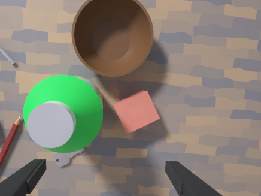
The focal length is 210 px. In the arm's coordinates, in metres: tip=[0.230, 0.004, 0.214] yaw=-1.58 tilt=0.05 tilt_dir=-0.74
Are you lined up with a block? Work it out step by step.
Block: pixel (135, 111)
Spot straight below the gripper: (104, 130)
Gap right in the image ≈ 0.039 m
Gap up in the image ≈ 0.031 m
Image right, in the arm's axes = (cos(yaw), sin(yaw)) = (cos(-1.58), sin(-1.58)) = (-0.009, -1.000)
Image up, in the arm's axes = (-sin(yaw), cos(yaw)) = (1.000, -0.009)
Move = gap right × image right + gap up × image up = 0.039 × (-0.009, -1.000) + 0.031 × (1.000, -0.009) = (0.031, -0.039) m
Target = tip + move = (0.230, 0.004) + (0.031, -0.039) = (0.261, -0.035) m
Distance to move = √(0.031² + (-0.039)²) = 0.050 m
Lined up (within 0.02 m)? 0.050 ≥ 0.02, so no
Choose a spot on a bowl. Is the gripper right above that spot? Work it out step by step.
Bowl: pixel (112, 34)
Spot straight below the gripper: (104, 130)
Gap right in the image ≈ 0.010 m
Gap up in the image ≈ 0.127 m
Image right, in the arm's axes = (cos(yaw), sin(yaw)) = (cos(-1.58), sin(-1.58)) = (-0.009, -1.000)
Image up, in the arm's axes = (-sin(yaw), cos(yaw)) = (1.000, -0.009)
Move = gap right × image right + gap up × image up = 0.010 × (-0.009, -1.000) + 0.127 × (1.000, -0.009) = (0.127, -0.011) m
Target = tip + move = (0.230, 0.004) + (0.127, -0.011) = (0.357, -0.007) m
Distance to move = √(0.127² + (-0.011)²) = 0.127 m
Lined up (within 0.02 m)? 0.127 ≥ 0.02, so no
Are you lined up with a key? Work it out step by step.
Key: pixel (64, 157)
Spot straight below the gripper: (104, 130)
Gap right in the image ≈ -0.055 m
Gap up in the image ≈ -0.038 m
Image right, in the arm's axes = (cos(yaw), sin(yaw)) = (cos(-1.58), sin(-1.58)) = (-0.009, -1.000)
Image up, in the arm's axes = (-sin(yaw), cos(yaw)) = (1.000, -0.009)
Move = gap right × image right + gap up × image up = -0.055 × (-0.009, -1.000) + (-0.038) × (1.000, -0.009) = (-0.038, 0.055) m
Target = tip + move = (0.230, 0.004) + (-0.038, 0.055) = (0.192, 0.059) m
Distance to move = √((-0.038)² + 0.055²) = 0.067 m
Lined up (within 0.02 m)? 0.067 ≥ 0.02, so no
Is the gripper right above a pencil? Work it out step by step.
Pencil: pixel (1, 156)
Spot straight below the gripper: (104, 130)
Gap right in the image ≈ -0.139 m
Gap up in the image ≈ -0.033 m
Image right, in the arm's axes = (cos(yaw), sin(yaw)) = (cos(-1.58), sin(-1.58)) = (-0.009, -1.000)
Image up, in the arm's axes = (-sin(yaw), cos(yaw)) = (1.000, -0.009)
Move = gap right × image right + gap up × image up = -0.139 × (-0.009, -1.000) + (-0.033) × (1.000, -0.009) = (-0.032, 0.139) m
Target = tip + move = (0.230, 0.004) + (-0.032, 0.139) = (0.198, 0.143) m
Distance to move = √((-0.032)² + 0.139²) = 0.143 m
Lined up (within 0.02 m)? 0.143 ≥ 0.02, so no
